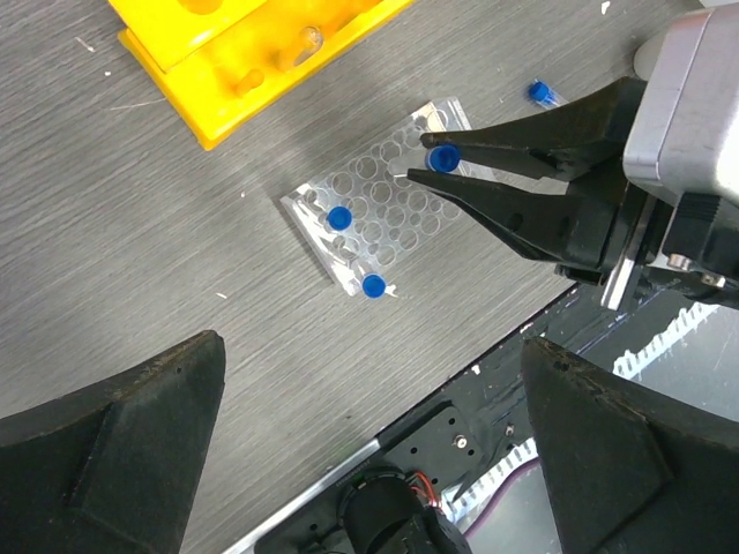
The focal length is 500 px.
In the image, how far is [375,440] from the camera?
0.41 metres

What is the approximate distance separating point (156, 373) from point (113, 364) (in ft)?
0.84

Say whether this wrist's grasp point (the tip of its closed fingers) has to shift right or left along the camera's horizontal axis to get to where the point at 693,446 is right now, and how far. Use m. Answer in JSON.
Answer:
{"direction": "right", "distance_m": 0.044}

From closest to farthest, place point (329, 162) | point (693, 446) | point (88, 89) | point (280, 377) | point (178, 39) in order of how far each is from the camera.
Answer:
point (693, 446) → point (178, 39) → point (88, 89) → point (329, 162) → point (280, 377)

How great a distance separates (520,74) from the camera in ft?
1.24

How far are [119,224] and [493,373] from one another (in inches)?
12.31

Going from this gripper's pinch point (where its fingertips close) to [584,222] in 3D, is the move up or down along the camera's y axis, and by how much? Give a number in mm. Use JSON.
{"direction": "up", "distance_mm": 37}

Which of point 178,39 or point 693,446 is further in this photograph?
point 178,39

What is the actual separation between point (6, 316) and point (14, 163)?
0.09 meters

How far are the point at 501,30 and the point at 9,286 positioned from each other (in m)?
0.37

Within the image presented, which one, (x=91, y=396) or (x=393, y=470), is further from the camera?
(x=393, y=470)

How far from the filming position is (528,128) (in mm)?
205

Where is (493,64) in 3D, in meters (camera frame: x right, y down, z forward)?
(0.092, -0.158, 0.368)

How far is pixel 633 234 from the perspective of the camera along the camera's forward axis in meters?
0.16

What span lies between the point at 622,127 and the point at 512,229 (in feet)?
0.19

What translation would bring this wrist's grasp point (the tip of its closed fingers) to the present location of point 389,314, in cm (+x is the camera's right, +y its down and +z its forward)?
(1.5, 1.0, 23.8)

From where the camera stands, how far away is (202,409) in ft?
0.43

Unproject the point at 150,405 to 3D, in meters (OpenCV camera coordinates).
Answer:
(-0.045, 0.026, 0.102)

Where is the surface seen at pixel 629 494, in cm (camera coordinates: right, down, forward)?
(4.4, 3.7, 8.3)

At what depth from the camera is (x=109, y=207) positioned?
1.008 feet

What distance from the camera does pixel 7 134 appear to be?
0.28 metres

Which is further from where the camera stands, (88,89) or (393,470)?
(393,470)

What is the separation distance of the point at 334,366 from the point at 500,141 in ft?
0.74

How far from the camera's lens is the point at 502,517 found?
1.551 ft

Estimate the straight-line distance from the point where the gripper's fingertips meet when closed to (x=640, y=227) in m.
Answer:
0.10

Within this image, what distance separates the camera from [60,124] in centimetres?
28.9

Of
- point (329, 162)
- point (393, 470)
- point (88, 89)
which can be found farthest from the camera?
point (393, 470)
